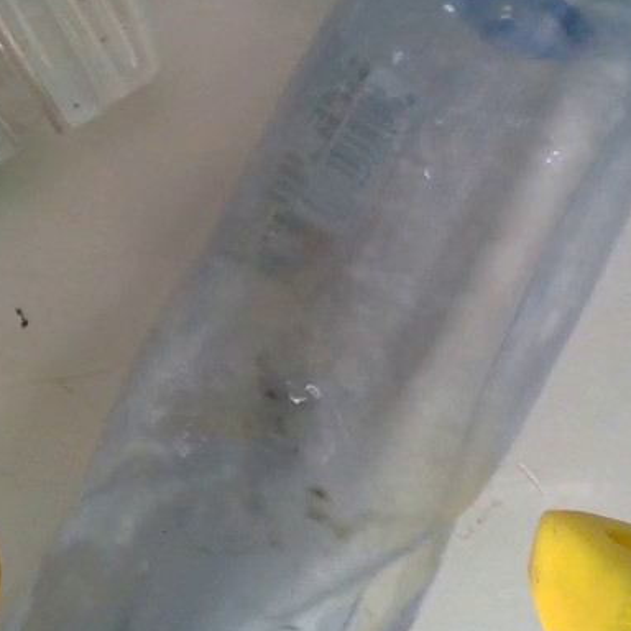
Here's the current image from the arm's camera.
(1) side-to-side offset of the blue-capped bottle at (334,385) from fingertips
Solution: 0.5 in to the right
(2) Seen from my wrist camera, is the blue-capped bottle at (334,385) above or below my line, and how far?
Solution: 0.3 in up
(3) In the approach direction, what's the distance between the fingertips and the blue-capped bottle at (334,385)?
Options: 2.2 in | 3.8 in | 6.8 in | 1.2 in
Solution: 1.2 in
